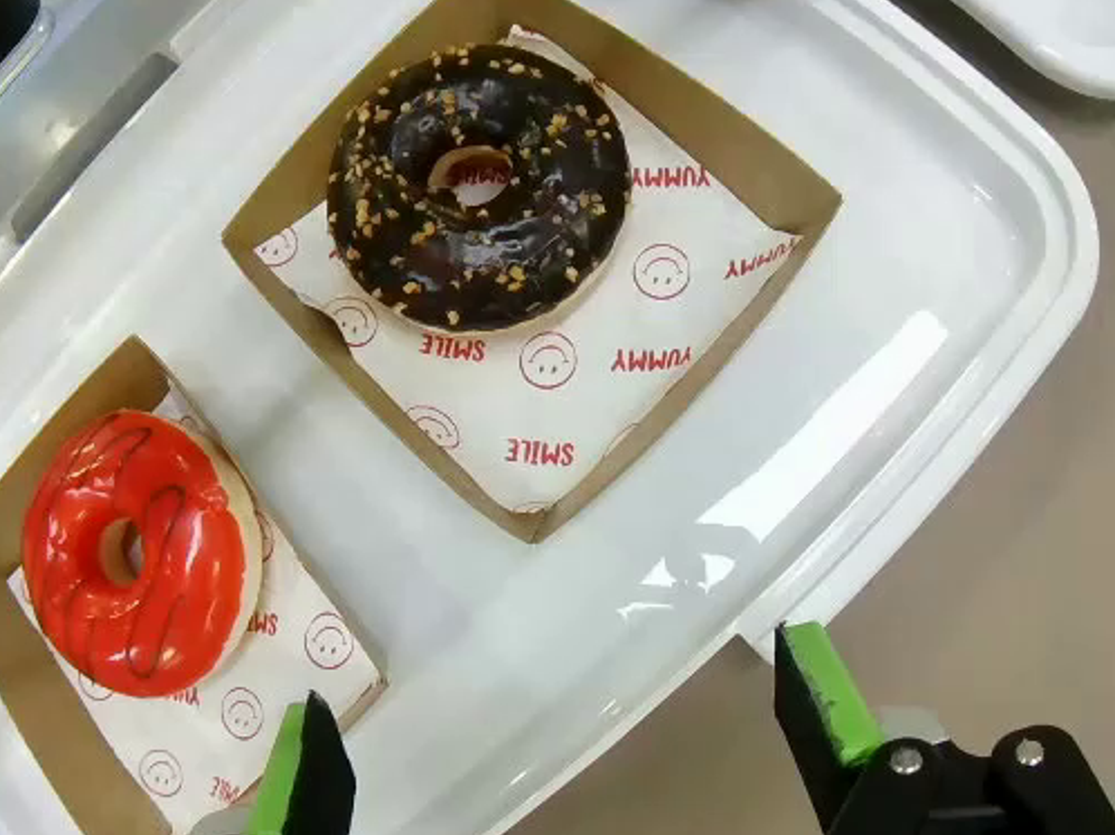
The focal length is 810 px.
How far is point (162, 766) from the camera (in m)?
0.26
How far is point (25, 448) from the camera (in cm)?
26.4
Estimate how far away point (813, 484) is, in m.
0.22
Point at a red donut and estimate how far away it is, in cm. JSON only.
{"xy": [146, 634], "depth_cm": 23.8}
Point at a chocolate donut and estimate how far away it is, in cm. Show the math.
Location: (460, 267)
Opposite edges: (330, 188), (630, 188)
Size in pixels = 630 - 330 = 300 px
Physical size: about 8.9 cm
Depth = focal length * physical size / size in pixels = 810 * 8.9 / 300 = 24.0 cm
